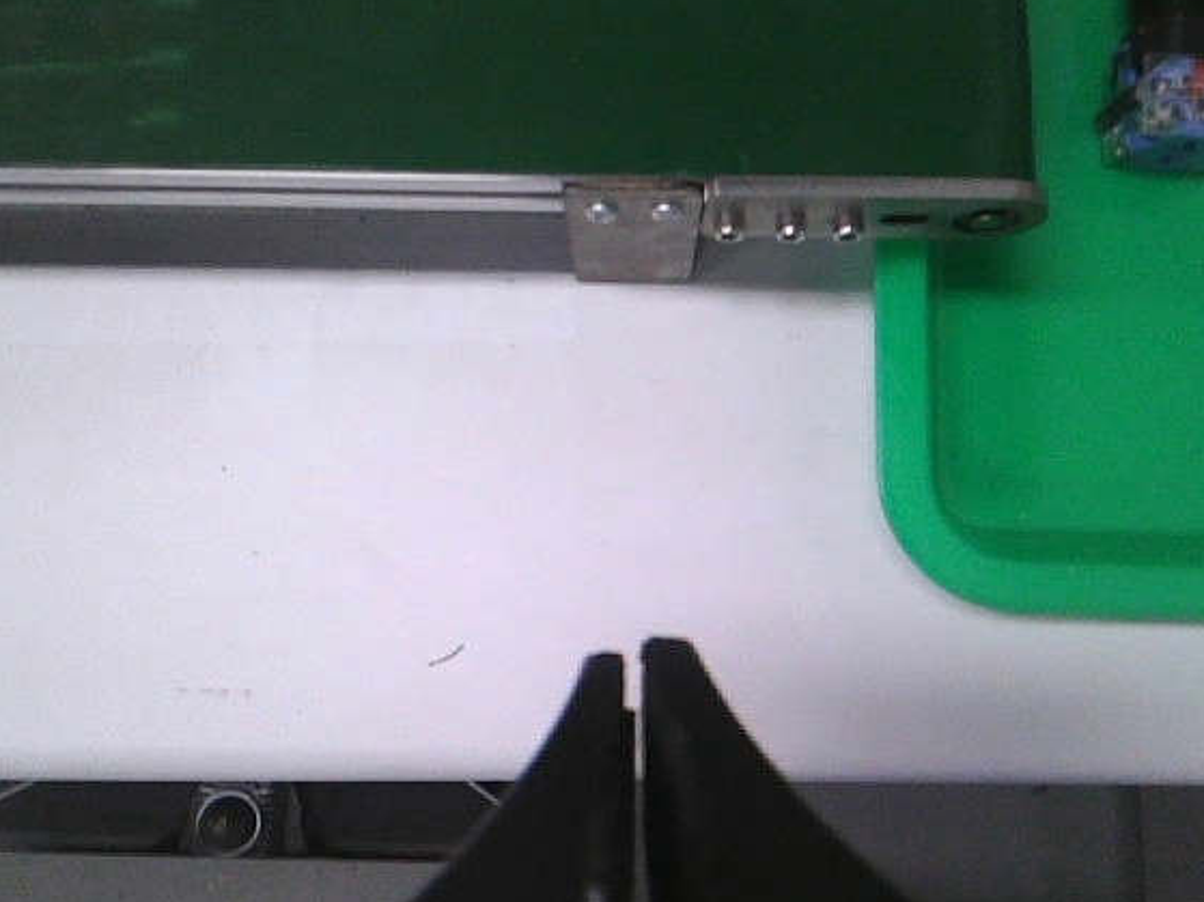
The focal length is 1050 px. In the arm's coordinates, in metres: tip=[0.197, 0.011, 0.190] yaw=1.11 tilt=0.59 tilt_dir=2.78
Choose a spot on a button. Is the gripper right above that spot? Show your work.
Button: pixel (1177, 82)
Spot straight below the gripper: (692, 704)
Offset right in the picture ≈ 0.140 m
Offset up in the picture ≈ 0.161 m
Picture right, in the arm's axes = (cos(yaw), sin(yaw)) = (cos(1.11), sin(1.11)) = (0.445, 0.896)
Picture up, in the arm's axes = (-sin(yaw), cos(yaw)) = (-0.896, 0.445)
Move = offset right × picture right + offset up × picture up = 0.140 × (0.445, 0.896) + 0.161 × (-0.896, 0.445) = (-0.082, 0.197) m
Goal = tip + move = (0.197, 0.011) + (-0.082, 0.197) = (0.115, 0.208) m
Distance to move = √((-0.082)² + 0.197²) = 0.213 m
Lined up (within 0.02 m)? 0.213 ≥ 0.02, so no
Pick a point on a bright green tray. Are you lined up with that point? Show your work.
Bright green tray: pixel (1110, 444)
Spot straight below the gripper: (692, 704)
Offset right in the picture ≈ 0.121 m
Offset up in the picture ≈ 0.068 m
Picture right, in the arm's axes = (cos(yaw), sin(yaw)) = (cos(1.11), sin(1.11)) = (0.445, 0.896)
Picture up, in the arm's axes = (-sin(yaw), cos(yaw)) = (-0.896, 0.445)
Move = offset right × picture right + offset up × picture up = 0.121 × (0.445, 0.896) + 0.068 × (-0.896, 0.445) = (-0.007, 0.139) m
Goal = tip + move = (0.197, 0.011) + (-0.007, 0.139) = (0.190, 0.150) m
Distance to move = √((-0.007)² + 0.139²) = 0.139 m
Lined up (within 0.02 m)? 0.139 ≥ 0.02, so no
